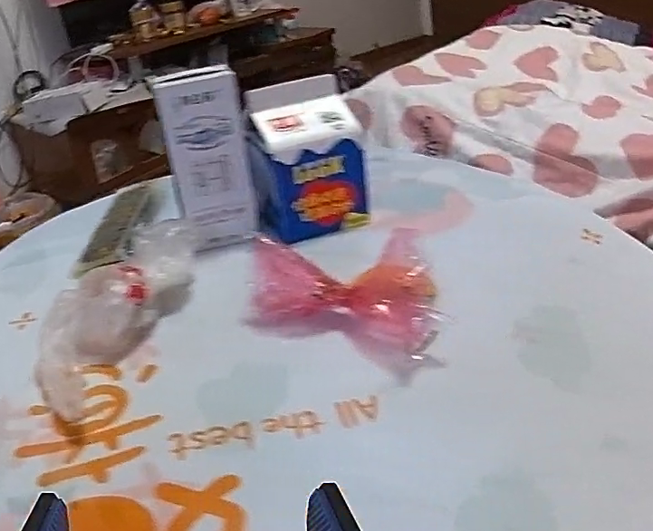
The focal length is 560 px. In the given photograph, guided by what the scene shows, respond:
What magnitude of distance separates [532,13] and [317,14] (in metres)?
1.70

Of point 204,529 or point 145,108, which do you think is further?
point 145,108

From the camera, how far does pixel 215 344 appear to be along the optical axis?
12.57 inches

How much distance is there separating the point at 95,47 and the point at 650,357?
203.6 cm

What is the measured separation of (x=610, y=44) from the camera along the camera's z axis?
1098mm

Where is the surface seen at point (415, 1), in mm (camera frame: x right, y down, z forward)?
(768, -1991, 3894)

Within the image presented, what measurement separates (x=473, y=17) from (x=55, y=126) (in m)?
3.19

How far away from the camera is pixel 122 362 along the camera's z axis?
12.16 inches

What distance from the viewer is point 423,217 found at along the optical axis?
0.42 m

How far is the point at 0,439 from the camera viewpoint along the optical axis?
0.25 meters

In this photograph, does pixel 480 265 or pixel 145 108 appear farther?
pixel 145 108

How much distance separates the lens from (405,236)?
0.40 meters

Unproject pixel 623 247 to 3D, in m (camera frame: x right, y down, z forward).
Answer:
(0.221, -0.022, 0.372)

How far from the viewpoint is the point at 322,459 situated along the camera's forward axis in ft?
0.80

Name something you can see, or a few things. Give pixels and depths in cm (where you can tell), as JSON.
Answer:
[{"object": "blue carton", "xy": [317, 175], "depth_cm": 39.8}, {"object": "flat gold packet", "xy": [118, 229]}, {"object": "white-blue carton", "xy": [204, 166], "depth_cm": 38.5}, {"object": "crumpled clear plastic bag", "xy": [109, 311]}, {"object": "round table", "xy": [598, 419], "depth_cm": 24.9}, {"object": "pink wrapper", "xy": [340, 297], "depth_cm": 31.9}]

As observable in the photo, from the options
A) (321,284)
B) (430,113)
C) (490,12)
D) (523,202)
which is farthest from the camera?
(490,12)

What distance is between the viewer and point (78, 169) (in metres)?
1.70

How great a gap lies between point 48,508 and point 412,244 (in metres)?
0.33
